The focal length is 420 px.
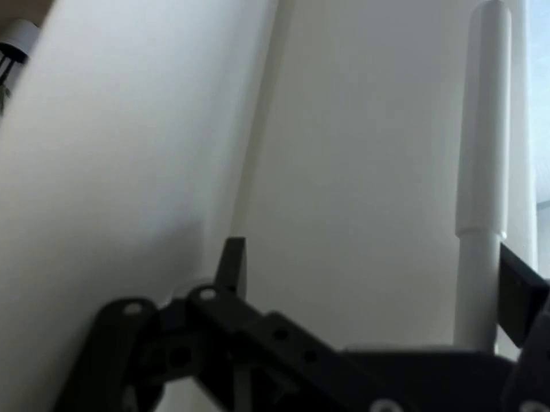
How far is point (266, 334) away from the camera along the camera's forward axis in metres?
0.091

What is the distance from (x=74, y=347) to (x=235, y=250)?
5.5 cm

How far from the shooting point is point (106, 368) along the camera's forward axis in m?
0.087

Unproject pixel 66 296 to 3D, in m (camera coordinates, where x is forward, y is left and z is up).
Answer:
(0.106, 0.052, -0.023)

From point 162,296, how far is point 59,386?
0.138 feet

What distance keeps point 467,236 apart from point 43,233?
126 mm

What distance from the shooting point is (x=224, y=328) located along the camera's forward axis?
0.320 ft

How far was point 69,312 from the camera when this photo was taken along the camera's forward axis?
106 millimetres

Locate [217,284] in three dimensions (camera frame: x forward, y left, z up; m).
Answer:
(0.125, 0.017, -0.023)

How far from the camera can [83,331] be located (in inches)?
4.36

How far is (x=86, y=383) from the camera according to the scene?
8.3 centimetres

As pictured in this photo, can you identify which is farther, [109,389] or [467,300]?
[467,300]

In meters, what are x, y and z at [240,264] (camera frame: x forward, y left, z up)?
(0.135, 0.011, -0.019)

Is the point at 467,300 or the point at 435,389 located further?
the point at 467,300

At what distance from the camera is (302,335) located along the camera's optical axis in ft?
0.299

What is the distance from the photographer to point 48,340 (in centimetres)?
10.1

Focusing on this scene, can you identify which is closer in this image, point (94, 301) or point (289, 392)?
point (289, 392)

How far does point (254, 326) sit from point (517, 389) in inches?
2.02

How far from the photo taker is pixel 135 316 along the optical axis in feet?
0.340

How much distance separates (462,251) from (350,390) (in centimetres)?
8.6

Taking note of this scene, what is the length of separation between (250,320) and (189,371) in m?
0.031
